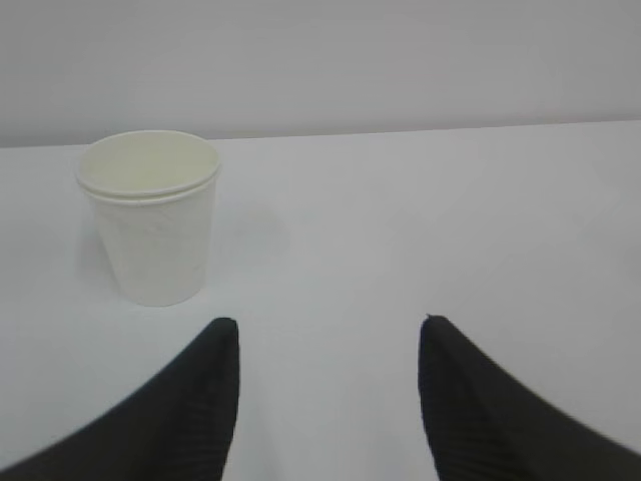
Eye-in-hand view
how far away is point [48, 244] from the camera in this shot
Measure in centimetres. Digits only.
32.8
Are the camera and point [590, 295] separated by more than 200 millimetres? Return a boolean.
True
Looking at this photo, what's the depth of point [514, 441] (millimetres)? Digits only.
69
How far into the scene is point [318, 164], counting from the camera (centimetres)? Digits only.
45.1
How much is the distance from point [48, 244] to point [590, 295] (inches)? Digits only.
14.3
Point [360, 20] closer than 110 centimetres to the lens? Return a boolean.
True
